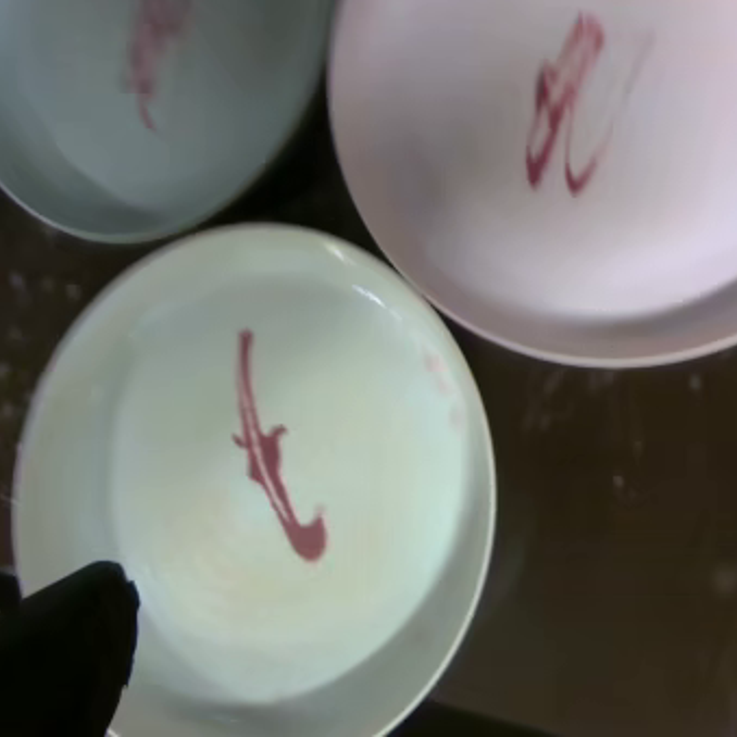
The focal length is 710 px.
Looking at the gripper, is the white plate at (259, 453) off to its left or its right?
Answer:
Left for the white plate at (259, 453).
What is the depth gap between the gripper fingertips and the white plate at (259, 453), along the approach direction only (cm)?
Answer:
The white plate at (259, 453) is 15.6 cm ahead.
